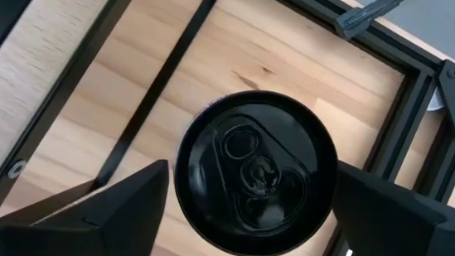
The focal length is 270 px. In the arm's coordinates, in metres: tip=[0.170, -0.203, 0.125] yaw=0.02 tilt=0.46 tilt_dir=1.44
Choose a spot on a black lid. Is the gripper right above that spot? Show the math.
Black lid: at (256, 166)
Spot straight below the gripper: (249, 168)
Gap right in the picture ≈ 0.001 m
Gap up in the picture ≈ 0.002 m
Picture right, in the arm's axes = (cos(yaw), sin(yaw)) = (cos(0.02), sin(0.02)) = (1.000, 0.020)
Picture up, in the arm's axes = (-sin(yaw), cos(yaw)) = (-0.020, 1.000)
Move = gap right * picture right + gap up * picture up = 0.001 * (1.000, 0.020) + 0.002 * (-0.020, 1.000) = (0.001, 0.002) m
Target = tip + move = (0.170, -0.203) + (0.001, 0.002) = (0.171, -0.201) m
Distance to move = sqrt(0.001^2 + 0.002^2) = 0.002 m
Lined up (within 0.02 m)? 0.002 < 0.02, so yes
